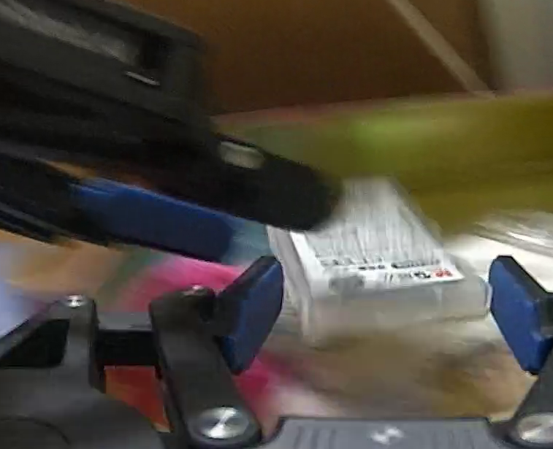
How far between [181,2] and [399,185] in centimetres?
25.0

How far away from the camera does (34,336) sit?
8.6 cm

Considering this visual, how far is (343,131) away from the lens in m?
0.410

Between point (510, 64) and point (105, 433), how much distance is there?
0.531 m

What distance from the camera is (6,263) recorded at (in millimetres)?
448

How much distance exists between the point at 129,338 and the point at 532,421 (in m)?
0.067

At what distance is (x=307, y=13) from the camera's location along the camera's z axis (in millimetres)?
437

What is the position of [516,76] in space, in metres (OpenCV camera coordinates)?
(0.239, -0.146, 0.495)

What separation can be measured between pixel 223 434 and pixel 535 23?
53.6 cm

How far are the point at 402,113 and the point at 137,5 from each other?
0.863 ft

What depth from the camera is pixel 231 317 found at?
9.8 centimetres

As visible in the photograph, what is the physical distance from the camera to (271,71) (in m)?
0.453

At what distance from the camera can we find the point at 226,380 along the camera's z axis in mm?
76

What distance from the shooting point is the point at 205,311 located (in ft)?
0.325

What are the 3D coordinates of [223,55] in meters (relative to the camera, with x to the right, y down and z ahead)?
(-0.048, -0.145, 0.458)

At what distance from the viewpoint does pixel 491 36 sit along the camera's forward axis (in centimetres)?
45.3

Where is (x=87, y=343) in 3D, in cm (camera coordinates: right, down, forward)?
(-3.0, 2.0, 8.2)
